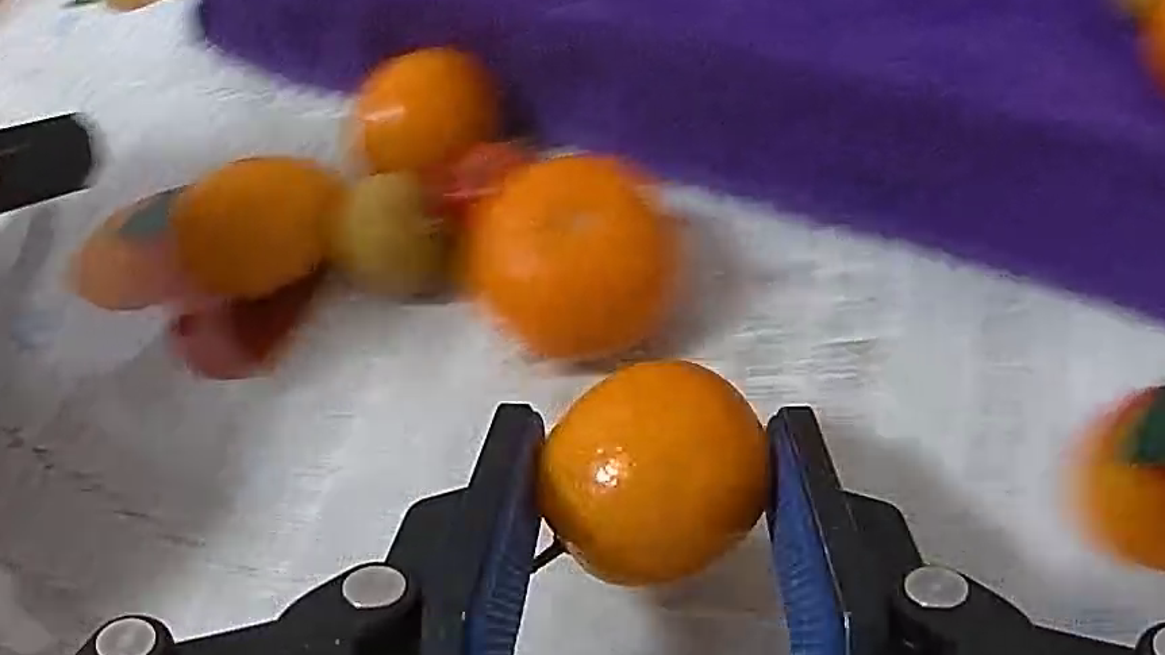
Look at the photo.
If the robot turns its camera a little to the left, does the purple towel seen at <858, 20> move toward the middle of the view? Answer: no
If the camera panned right, would the purple towel seen at <858, 20>'s distance from the centre of the view grow? Answer: no
